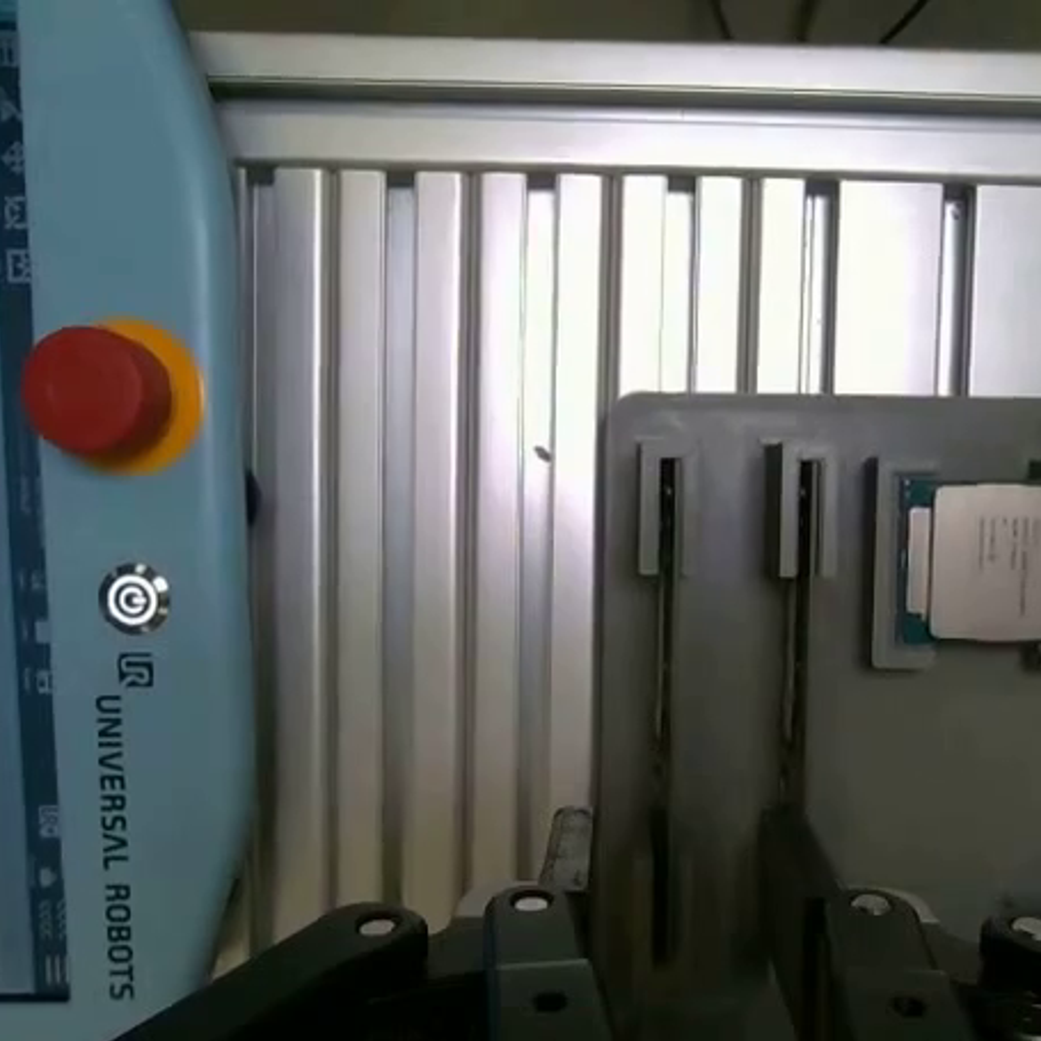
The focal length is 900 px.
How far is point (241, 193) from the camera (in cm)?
25.9
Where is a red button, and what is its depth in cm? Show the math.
Position in the image: (94, 387)
Edge pixels: (96, 328), (96, 456)
Size in pixels = 456 − 328 = 128 px
Physical size ≈ 2.8 cm
Depth = focal length × physical size ÷ size in pixels = 900 × 2.8 ÷ 128 = 19.7 cm
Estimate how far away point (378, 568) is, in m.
0.266
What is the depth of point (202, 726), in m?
0.226
